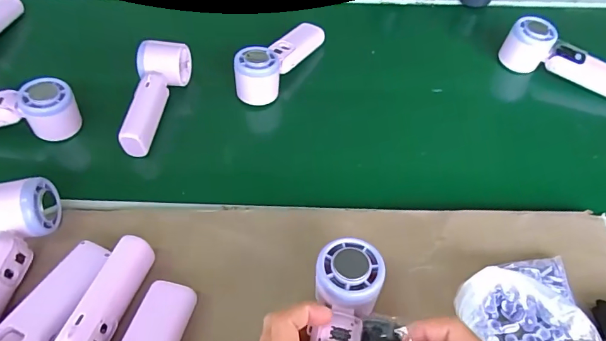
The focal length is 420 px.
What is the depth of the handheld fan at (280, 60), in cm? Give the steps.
Opposite edges: (308, 22), (242, 101)
Real size ~ 13.9 cm
Size in pixels = sqrt((308 - 242)**2 + (101 - 22)**2) = 103 px
Depth = focal length * real size / size in pixels = 420 * 13.9 / 103 = 56.7 cm
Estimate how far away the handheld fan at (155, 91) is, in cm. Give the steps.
Opposite edges: (168, 41), (142, 157)
Real size ~ 14.5 cm
Size in pixels = sqrt((168 - 142)**2 + (157 - 41)**2) = 119 px
Depth = focal length * real size / size in pixels = 420 * 14.5 / 119 = 51.2 cm
